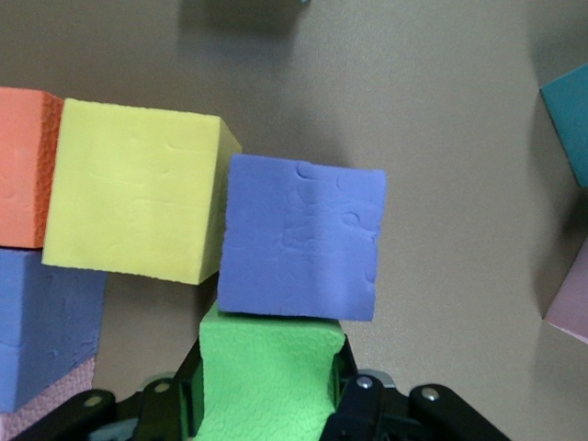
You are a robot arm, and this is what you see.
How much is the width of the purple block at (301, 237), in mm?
57 mm

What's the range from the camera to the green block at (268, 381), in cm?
13.1 cm

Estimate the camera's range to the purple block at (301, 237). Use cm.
13.2 cm

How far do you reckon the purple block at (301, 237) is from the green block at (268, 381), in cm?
5.5 cm

